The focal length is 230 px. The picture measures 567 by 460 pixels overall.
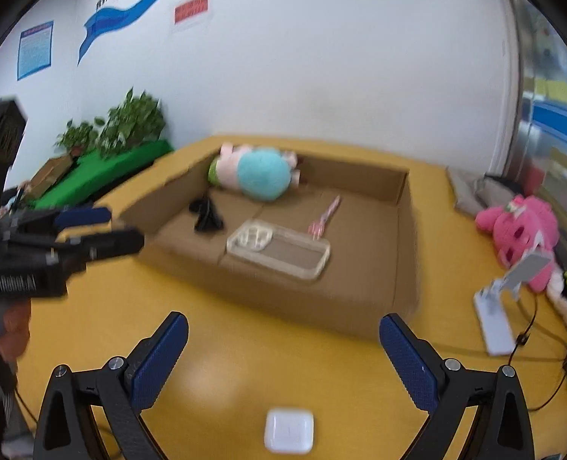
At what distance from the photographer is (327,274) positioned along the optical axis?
315 millimetres

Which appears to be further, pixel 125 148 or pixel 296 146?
pixel 125 148

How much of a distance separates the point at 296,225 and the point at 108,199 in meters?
0.593

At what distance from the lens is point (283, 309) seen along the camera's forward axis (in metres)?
0.246

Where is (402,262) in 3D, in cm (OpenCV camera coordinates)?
(17.0, 4.4, 30.0)

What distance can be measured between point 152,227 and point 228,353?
297 millimetres

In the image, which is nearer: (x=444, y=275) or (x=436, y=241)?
(x=444, y=275)

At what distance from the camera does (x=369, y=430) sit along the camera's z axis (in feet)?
0.489

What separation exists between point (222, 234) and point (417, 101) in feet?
2.762

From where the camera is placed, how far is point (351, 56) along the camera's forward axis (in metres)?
0.676

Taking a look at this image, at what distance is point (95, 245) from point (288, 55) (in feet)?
3.250

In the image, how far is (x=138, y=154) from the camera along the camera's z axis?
106.3 cm

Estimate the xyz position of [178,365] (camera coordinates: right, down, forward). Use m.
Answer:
(-0.119, 0.151, 0.209)

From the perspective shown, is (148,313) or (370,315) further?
(148,313)

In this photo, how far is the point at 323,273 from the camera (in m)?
0.318

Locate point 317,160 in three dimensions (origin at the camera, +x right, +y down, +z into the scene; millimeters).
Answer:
(74, -151, 487)

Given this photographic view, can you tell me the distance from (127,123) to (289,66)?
881 millimetres

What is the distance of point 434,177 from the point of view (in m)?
0.655

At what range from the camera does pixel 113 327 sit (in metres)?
0.239

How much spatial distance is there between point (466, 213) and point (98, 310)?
0.800 metres

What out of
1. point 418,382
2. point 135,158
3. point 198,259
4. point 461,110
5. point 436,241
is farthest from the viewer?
point 135,158

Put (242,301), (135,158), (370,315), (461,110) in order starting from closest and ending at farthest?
(370,315) → (242,301) → (461,110) → (135,158)

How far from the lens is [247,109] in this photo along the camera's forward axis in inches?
37.99
